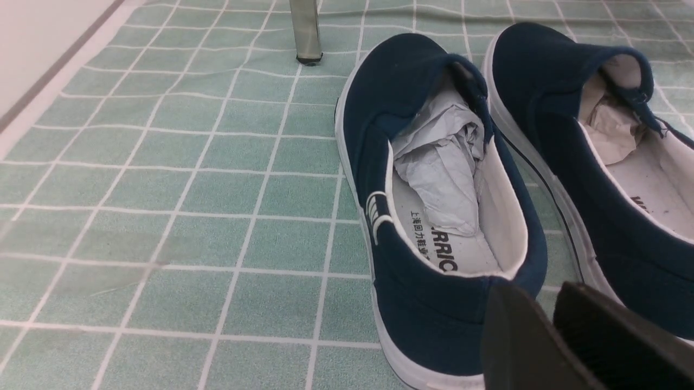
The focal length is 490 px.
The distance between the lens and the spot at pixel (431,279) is 7 in.
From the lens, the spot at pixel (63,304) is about 11 in away.
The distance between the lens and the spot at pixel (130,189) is 13 in.
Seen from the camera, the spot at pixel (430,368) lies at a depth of 8 in.
